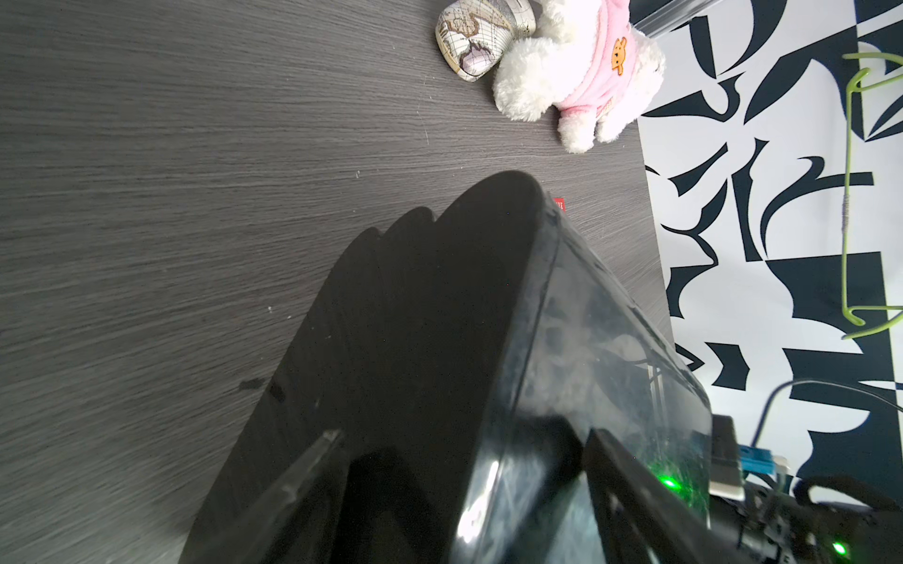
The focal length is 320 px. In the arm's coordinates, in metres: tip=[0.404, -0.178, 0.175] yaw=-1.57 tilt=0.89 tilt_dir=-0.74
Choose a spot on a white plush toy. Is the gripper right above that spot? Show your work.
White plush toy: at (588, 67)
Where the gripper would land: (460, 449)
Gap right in the picture ~ 0.268 m
Gap up in the picture ~ 0.313 m
Picture right, in the arm's axes = (cos(yaw), sin(yaw)) = (cos(-1.57), sin(-1.57)) = (0.001, -1.000)
Picture up, in the arm's axes = (-sin(yaw), cos(yaw)) = (1.000, 0.001)
Move = gap right * picture right + gap up * picture up = 0.268 * (0.001, -1.000) + 0.313 * (1.000, 0.001) = (0.313, -0.268) m
Target = tip + move = (0.404, -0.178) + (0.313, -0.268) = (0.717, -0.446) m
Length of the move = sqrt(0.313**2 + (-0.268)**2) = 0.412 m
Lined up (within 0.02 m)? 0.412 >= 0.02, so no
